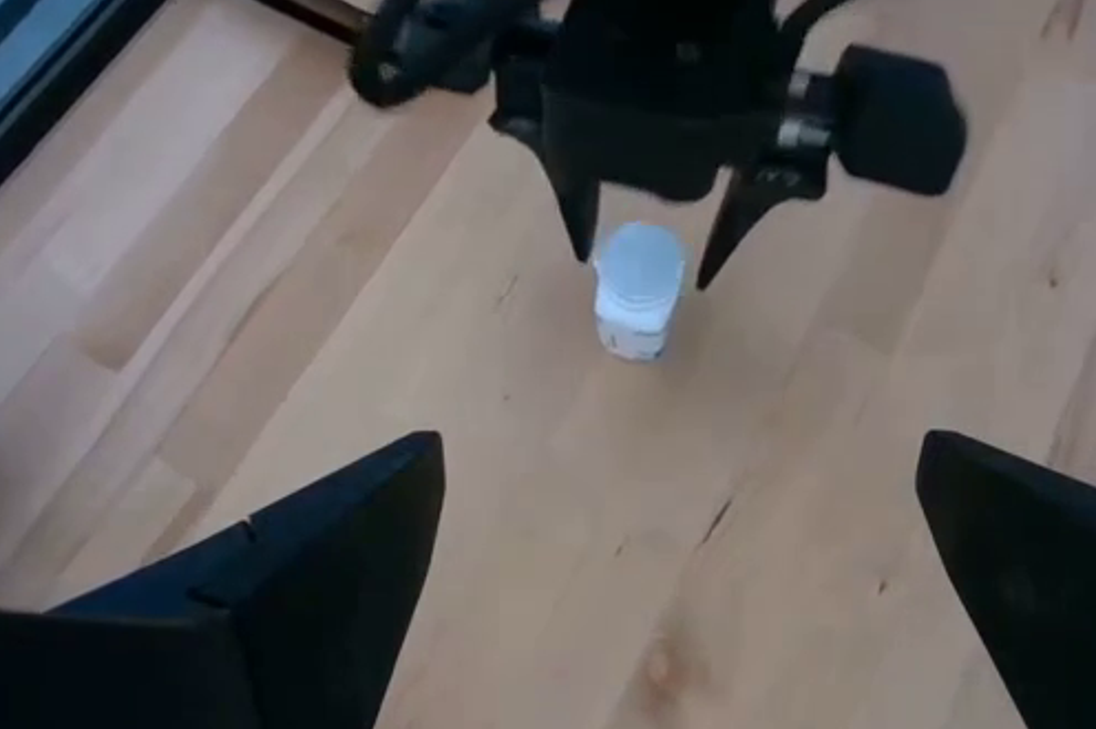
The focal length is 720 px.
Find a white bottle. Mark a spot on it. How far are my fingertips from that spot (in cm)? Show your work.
Where the fingertips would meet: at (677, 472), depth ≈ 11.0 cm
White bottle: at (639, 292), depth ≈ 32.4 cm
Forward = object depth - fingertip depth = 32.4 - 11.0 = 21.4 cm
Right of the fingertips ≈ 0.3 cm
Down from the fingertips ≈ -4.4 cm
Total distance = √(forward² + right² + down²) = √(21.4² + 0.3² + (-4.4)²) = 21.8 cm
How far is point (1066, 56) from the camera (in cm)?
44.9
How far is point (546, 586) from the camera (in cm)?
36.7
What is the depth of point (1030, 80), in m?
0.445
